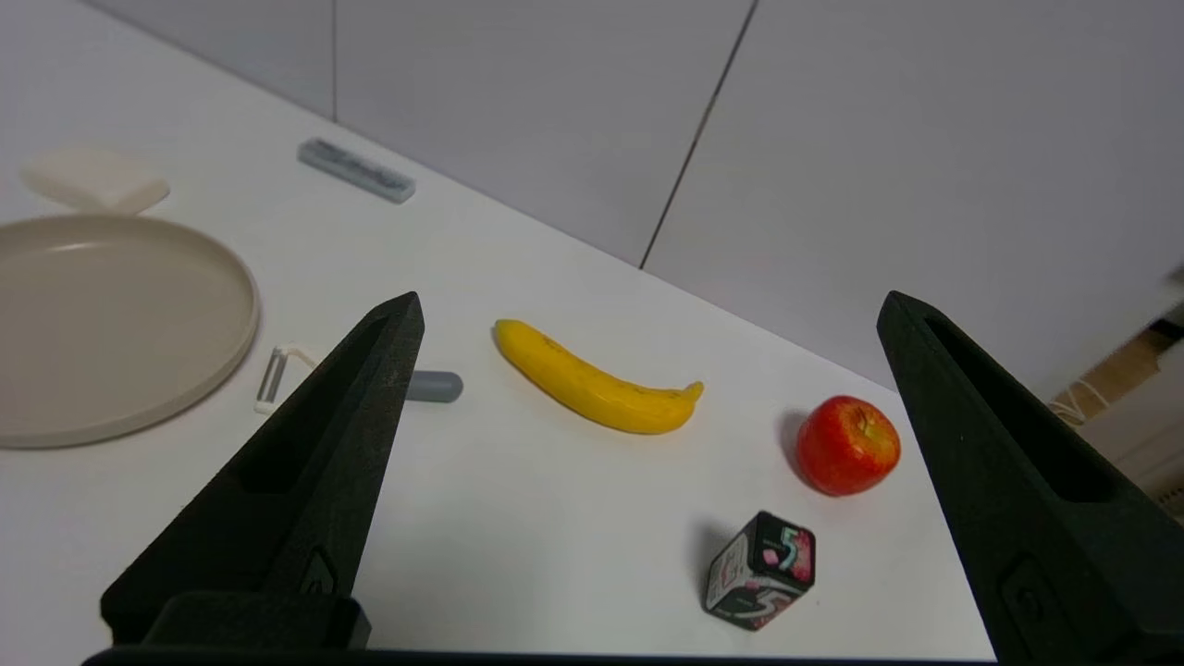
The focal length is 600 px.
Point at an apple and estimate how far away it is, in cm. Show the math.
Position in the image: (848, 442)
Opposite edges: (810, 482), (880, 412)
Span in the image = √((880 − 810)² + (482 − 412)²) = 99 px
True span ≈ 8.5 cm
Depth = focal length × true span / span in the image = 600 × 8.5 / 99 = 51.5 cm
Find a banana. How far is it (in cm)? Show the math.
Position in the image: (631, 408)
Opposite edges: (501, 352), (689, 416)
Span in the image = √((689 − 501)² + (416 − 352)²) = 199 px
True span ≈ 17.1 cm
Depth = focal length × true span / span in the image = 600 × 17.1 / 199 = 51.6 cm
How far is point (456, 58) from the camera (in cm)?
62.5
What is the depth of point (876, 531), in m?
0.522
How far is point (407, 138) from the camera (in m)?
0.705
